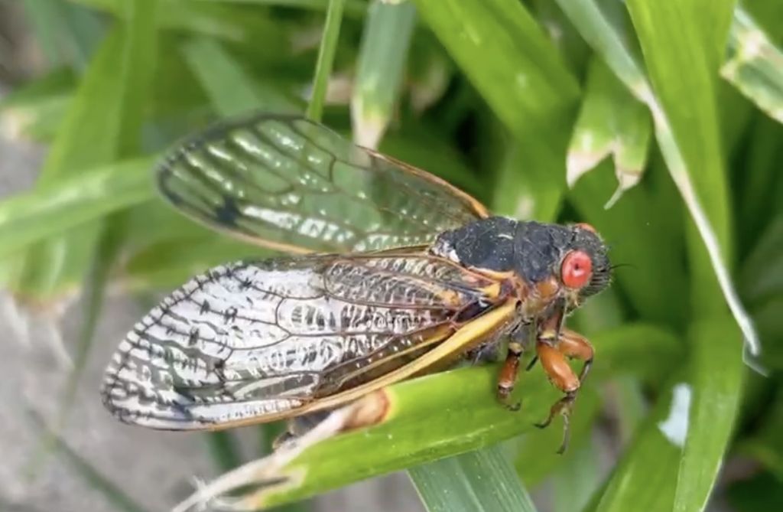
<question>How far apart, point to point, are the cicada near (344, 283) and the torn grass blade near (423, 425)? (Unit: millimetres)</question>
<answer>~21 millimetres</answer>
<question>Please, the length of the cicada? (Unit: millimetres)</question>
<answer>My estimate is 39 millimetres.</answer>
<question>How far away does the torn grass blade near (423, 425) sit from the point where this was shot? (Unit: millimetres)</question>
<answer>106 millimetres.</answer>
